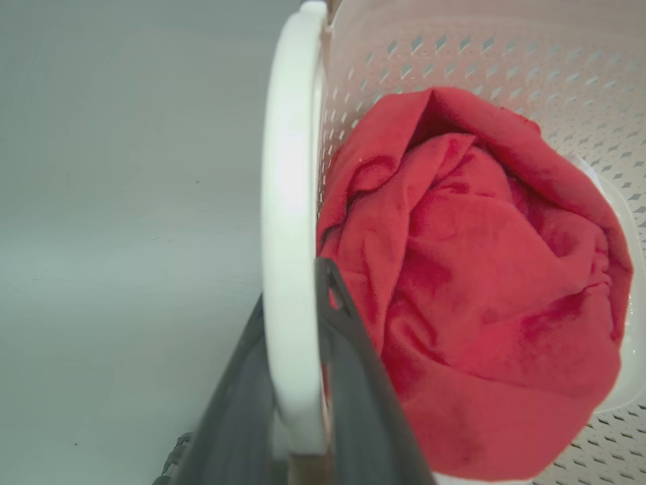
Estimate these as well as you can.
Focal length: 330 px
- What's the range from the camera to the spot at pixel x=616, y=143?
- 237 millimeters.
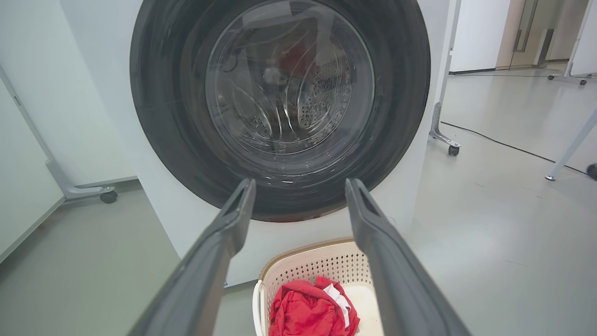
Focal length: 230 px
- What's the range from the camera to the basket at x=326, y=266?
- 554 millimeters.
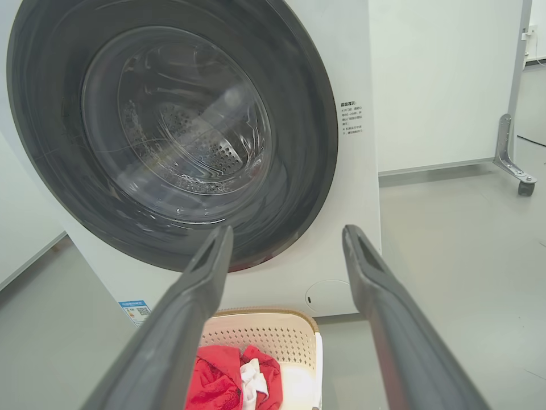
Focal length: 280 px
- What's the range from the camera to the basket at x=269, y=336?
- 535 millimeters.
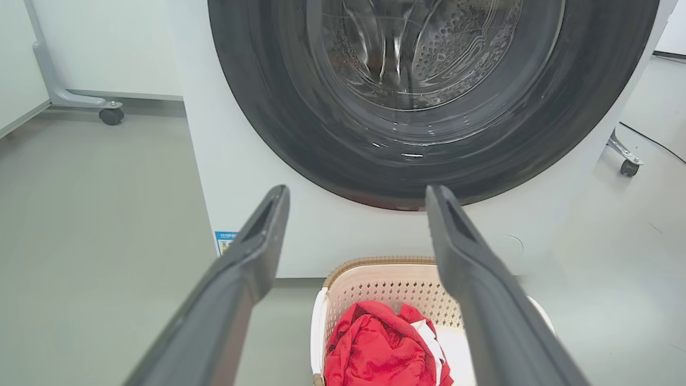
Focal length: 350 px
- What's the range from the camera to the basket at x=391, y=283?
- 544 millimeters.
